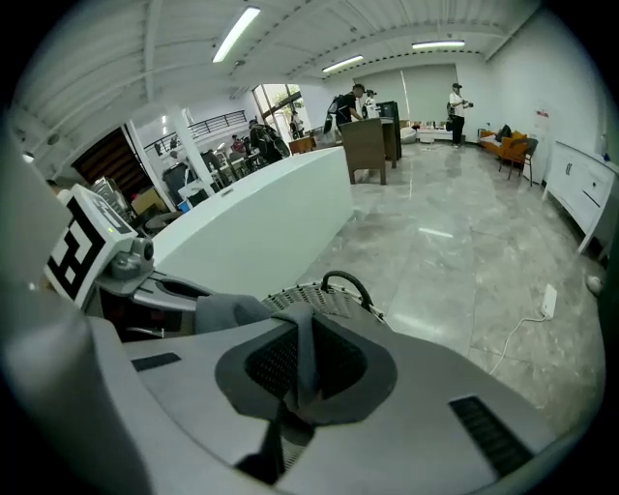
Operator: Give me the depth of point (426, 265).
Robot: 0.673m
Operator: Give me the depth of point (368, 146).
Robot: 1.366m
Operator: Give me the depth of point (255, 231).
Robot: 0.580m
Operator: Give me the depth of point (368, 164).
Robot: 1.507m
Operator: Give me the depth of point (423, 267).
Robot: 0.672m
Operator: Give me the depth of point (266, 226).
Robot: 0.614m
